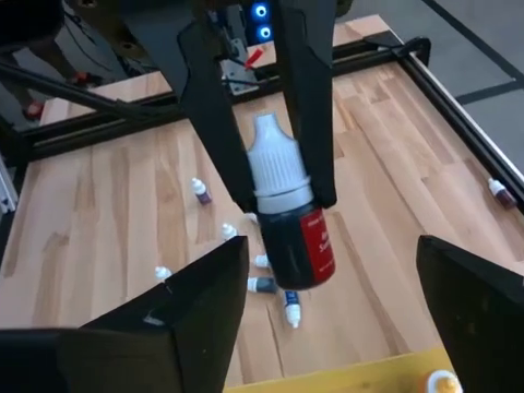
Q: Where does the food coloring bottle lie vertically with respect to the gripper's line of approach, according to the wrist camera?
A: Up 17 mm
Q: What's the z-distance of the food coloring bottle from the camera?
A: 91 mm
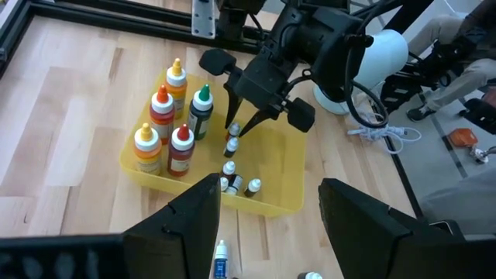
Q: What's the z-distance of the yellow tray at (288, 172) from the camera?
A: 442 mm
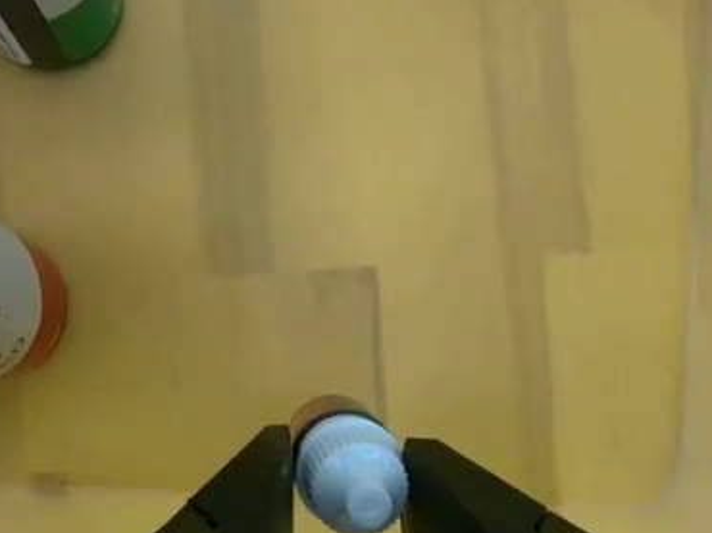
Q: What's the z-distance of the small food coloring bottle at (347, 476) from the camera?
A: 86 mm
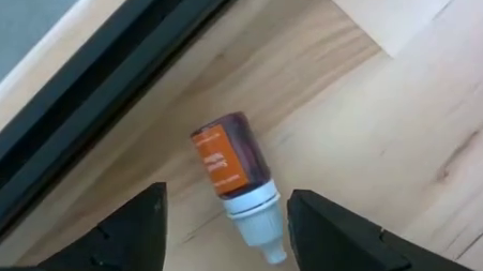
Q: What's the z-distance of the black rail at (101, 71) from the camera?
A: 107 mm
